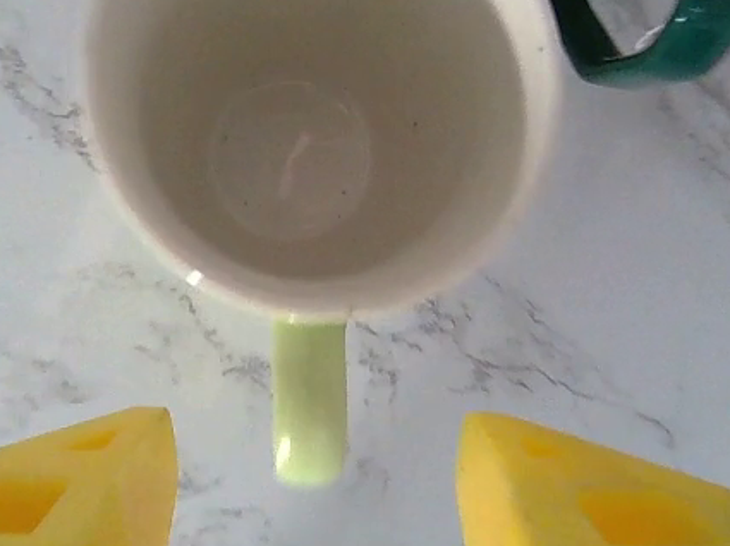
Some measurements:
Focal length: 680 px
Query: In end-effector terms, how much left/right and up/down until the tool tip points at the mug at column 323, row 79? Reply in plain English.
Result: Centering the claw on the mug at column 323, row 79 means moving it 0.000 m to the right and 0.013 m up.
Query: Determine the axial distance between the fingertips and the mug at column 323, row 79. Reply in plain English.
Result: The remaining forward travel before the fingers are even with the mug at column 323, row 79 is 0.134 m.
